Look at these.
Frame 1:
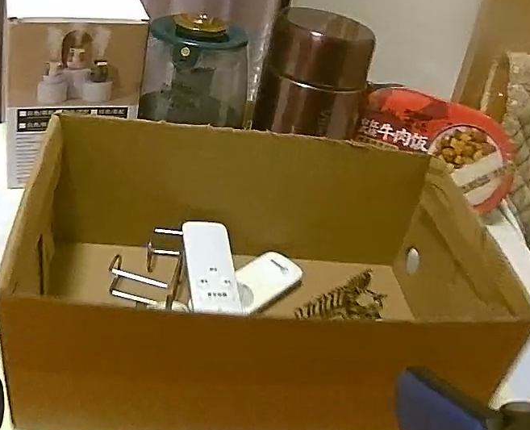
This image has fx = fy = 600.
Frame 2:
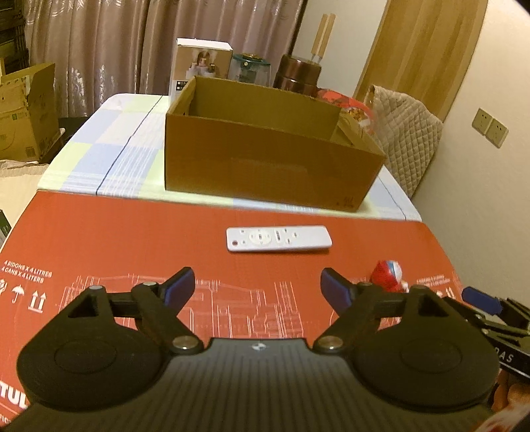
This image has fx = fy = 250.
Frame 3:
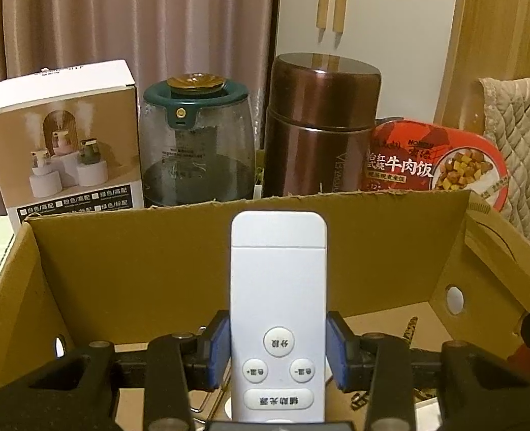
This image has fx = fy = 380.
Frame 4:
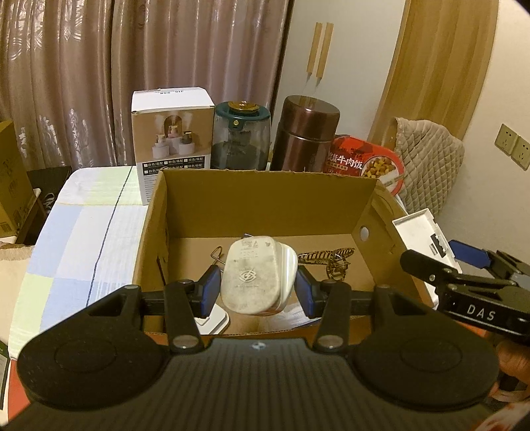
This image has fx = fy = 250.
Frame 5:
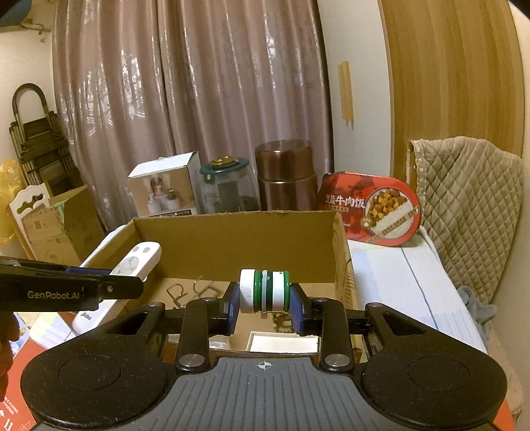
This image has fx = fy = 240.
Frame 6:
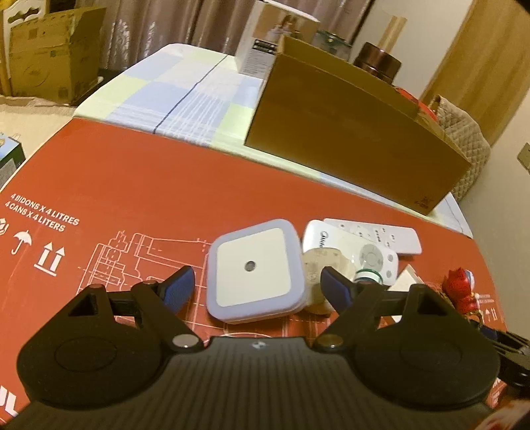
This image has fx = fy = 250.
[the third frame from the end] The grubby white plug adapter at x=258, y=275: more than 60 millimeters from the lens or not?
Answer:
yes
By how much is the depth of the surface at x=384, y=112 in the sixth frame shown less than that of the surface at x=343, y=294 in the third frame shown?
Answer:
58 millimeters
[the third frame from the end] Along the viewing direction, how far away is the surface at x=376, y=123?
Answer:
577 millimeters
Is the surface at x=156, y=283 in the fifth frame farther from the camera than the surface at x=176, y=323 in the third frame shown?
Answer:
yes
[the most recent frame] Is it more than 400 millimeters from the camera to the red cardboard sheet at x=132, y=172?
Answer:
no
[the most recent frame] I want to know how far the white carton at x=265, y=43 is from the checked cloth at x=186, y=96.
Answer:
239 millimeters
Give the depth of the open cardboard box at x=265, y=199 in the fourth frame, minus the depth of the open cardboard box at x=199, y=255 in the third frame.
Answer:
108 millimeters
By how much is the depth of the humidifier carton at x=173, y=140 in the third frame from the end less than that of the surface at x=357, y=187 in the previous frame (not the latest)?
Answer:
76 millimeters
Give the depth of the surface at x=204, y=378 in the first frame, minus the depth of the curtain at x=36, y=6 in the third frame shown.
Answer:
-530 millimeters
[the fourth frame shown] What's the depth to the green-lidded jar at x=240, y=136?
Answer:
413 millimeters
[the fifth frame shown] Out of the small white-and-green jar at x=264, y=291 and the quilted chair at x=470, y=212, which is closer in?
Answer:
the small white-and-green jar
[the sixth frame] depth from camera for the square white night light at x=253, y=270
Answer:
152 millimeters
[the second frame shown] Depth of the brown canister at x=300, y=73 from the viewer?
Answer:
549 millimeters
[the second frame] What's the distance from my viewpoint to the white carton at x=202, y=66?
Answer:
498 millimeters
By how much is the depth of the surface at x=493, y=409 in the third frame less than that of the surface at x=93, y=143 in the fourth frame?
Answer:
1131 millimeters
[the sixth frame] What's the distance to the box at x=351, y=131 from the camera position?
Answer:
276 millimeters
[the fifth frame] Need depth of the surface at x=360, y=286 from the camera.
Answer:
366 millimeters
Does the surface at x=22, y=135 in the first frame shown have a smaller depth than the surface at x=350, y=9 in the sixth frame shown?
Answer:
yes
